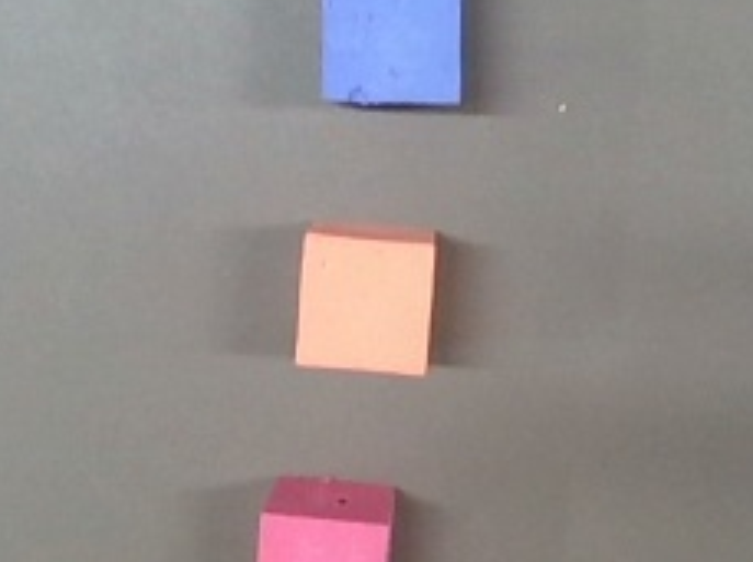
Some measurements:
Sliding the red-pink cube located at column 320, row 527 over to the orange block located at column 363, row 274 would move it in the image in this vertical direction: up.
The purple-blue cube located at column 392, row 18 is the target; the vertical direction the red-pink cube located at column 320, row 527 needs to travel in the image is up.
